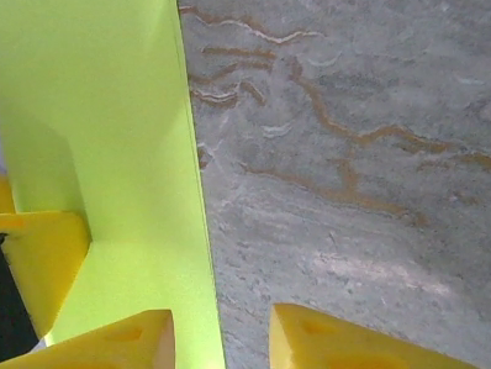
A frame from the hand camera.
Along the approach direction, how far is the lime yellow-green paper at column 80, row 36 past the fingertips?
~9.0 centimeters.
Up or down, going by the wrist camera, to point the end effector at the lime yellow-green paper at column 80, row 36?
Up.
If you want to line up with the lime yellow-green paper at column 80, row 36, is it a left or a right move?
Left.
